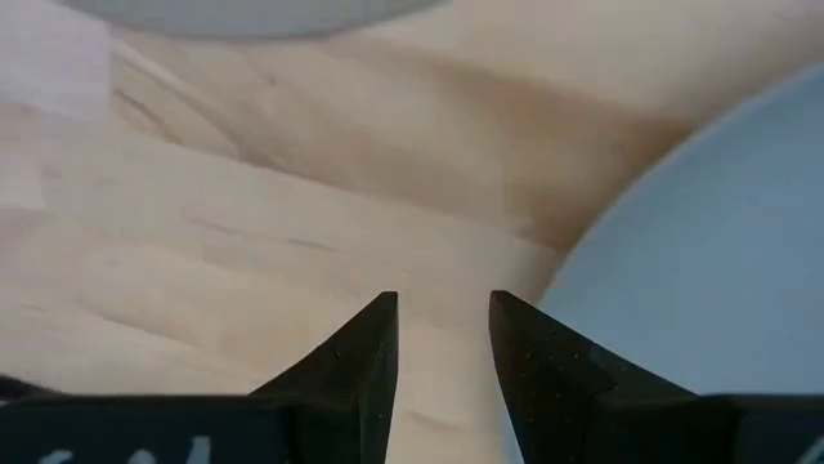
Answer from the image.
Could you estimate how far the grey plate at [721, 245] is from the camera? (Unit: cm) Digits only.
13.3
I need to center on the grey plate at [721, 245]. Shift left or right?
right
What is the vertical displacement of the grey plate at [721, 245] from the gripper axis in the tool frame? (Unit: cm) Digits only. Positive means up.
0.6
